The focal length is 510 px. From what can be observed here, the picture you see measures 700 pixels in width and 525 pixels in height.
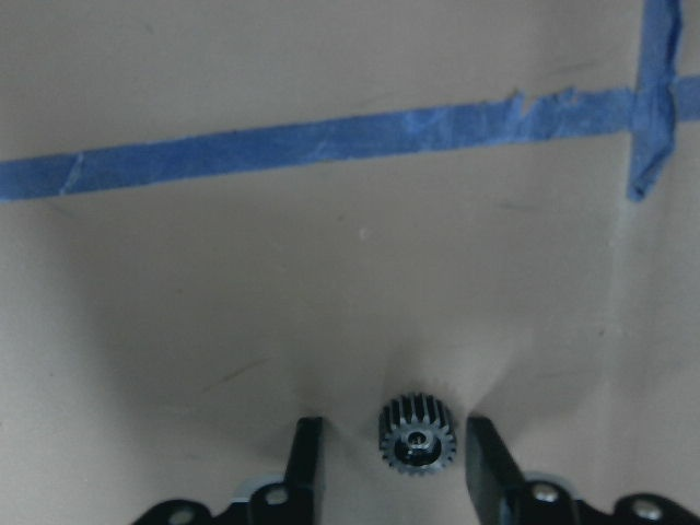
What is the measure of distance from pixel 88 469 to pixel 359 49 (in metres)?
0.151

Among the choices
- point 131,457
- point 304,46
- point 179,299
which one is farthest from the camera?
point 131,457

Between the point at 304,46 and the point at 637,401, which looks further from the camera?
the point at 637,401

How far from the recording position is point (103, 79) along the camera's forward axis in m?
0.116

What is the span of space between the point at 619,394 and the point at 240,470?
11.6 centimetres

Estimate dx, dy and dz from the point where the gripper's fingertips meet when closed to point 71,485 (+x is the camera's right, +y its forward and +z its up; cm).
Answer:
(-10.4, 0.5, -1.5)

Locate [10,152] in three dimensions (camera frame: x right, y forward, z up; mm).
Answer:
(-84, 124, 27)

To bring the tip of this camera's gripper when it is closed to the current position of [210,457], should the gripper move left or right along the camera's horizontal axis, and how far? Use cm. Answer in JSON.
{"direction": "left", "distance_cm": 5.7}

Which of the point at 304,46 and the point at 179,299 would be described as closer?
the point at 304,46

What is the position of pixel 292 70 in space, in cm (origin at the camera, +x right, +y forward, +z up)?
(-1.4, 11.4, 4.4)

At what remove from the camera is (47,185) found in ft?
0.415

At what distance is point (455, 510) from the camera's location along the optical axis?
106 millimetres

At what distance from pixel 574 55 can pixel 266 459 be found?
0.139m

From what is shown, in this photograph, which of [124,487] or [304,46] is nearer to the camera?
[304,46]

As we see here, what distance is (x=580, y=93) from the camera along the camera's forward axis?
0.375ft

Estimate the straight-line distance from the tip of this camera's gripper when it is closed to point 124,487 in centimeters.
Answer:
8.8

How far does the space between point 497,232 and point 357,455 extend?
8.1 cm

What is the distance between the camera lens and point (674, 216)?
12.4 cm

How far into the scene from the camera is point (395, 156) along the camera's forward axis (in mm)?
121

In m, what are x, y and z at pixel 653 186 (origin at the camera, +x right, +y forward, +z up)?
(0.072, 0.122, 0.019)

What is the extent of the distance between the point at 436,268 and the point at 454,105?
0.041m

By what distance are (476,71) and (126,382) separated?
0.417 feet

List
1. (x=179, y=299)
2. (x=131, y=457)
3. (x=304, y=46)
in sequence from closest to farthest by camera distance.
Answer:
(x=304, y=46)
(x=179, y=299)
(x=131, y=457)

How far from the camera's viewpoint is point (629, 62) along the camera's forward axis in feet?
0.366

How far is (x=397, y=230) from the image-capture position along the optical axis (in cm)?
12.8

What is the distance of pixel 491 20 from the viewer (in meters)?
0.109
